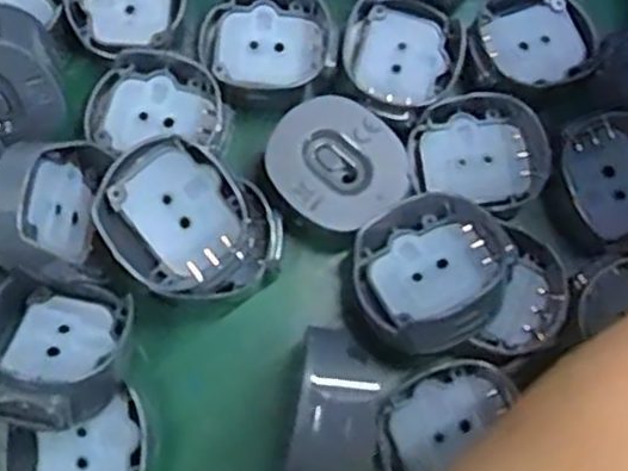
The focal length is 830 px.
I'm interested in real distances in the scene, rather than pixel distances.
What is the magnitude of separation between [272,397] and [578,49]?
0.320ft

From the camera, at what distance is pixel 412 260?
155mm

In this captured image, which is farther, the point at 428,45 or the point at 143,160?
the point at 428,45

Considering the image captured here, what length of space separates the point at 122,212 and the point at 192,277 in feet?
0.06

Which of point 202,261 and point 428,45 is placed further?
point 428,45

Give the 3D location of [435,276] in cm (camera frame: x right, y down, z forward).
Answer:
(2.2, 0.7, 15.2)

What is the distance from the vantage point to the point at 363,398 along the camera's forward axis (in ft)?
0.45

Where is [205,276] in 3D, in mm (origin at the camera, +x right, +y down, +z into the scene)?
(-20, 7, 152)

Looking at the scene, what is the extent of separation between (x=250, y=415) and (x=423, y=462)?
1.39 inches

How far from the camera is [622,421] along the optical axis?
0.264 ft

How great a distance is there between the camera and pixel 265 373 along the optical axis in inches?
6.66

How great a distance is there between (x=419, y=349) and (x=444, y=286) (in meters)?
0.01

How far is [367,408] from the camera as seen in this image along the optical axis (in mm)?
138

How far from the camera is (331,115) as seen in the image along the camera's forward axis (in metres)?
0.16

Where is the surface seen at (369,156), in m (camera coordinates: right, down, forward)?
(0.011, -0.015, 0.160)

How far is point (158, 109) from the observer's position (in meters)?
0.17

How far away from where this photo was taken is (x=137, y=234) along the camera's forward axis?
153 mm

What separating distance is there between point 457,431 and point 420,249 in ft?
0.11

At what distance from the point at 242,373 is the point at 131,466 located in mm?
28

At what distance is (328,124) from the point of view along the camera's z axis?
16.2cm

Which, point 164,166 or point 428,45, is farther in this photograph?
point 428,45
